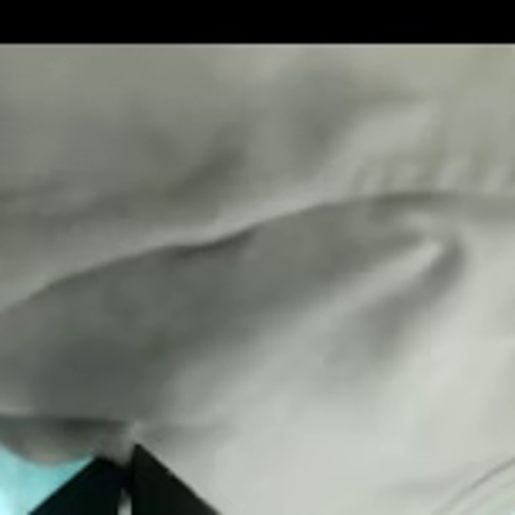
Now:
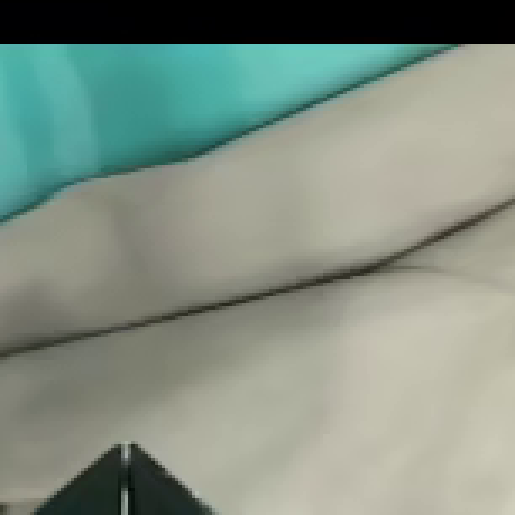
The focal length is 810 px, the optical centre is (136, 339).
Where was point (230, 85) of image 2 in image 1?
out of view
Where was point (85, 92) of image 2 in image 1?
out of view
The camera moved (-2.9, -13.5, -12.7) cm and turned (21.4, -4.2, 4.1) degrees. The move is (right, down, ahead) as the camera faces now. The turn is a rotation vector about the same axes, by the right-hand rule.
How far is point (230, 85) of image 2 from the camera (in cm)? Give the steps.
Same point in image 1: out of view, so can't triangulate
Depth by eye ≈ 23.9 cm
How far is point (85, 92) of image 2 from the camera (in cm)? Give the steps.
Same point in image 1: out of view, so can't triangulate
Depth by eye ≈ 22.9 cm
